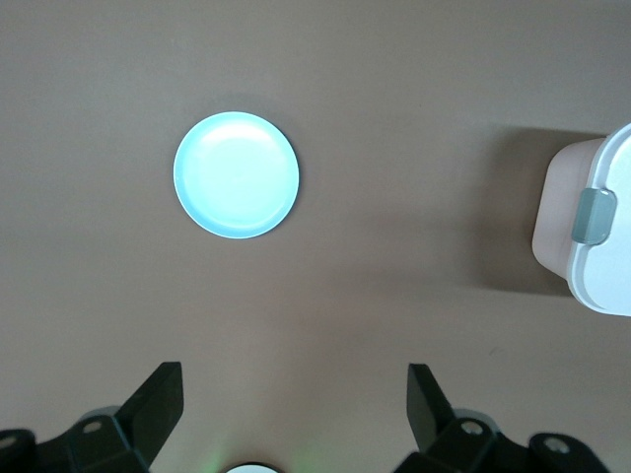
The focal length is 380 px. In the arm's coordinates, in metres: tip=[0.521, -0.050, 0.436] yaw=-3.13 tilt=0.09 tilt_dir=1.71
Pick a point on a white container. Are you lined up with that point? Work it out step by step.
White container: pixel (582, 240)
Going straight down, the gripper lands at: (308, 231)
Error right in the image ~ 0.324 m
Error up in the image ~ 0.004 m
Image right, in the arm's axes = (cos(yaw), sin(yaw)) = (cos(-3.13), sin(-3.13)) = (-1.000, -0.012)
Image up, in the arm's axes = (-sin(yaw), cos(yaw)) = (0.012, -1.000)
Move = error right * image right + error up * image up = 0.324 * (-1.000, -0.012) + 0.004 * (0.012, -1.000) = (-0.324, -0.008) m
Goal = tip + move = (0.521, -0.050) + (-0.324, -0.008) = (0.197, -0.058) m
Distance to move = sqrt((-0.324)**2 + (-0.008)**2) = 0.324 m
Lined up (within 0.02 m)? 0.324 >= 0.02, so no
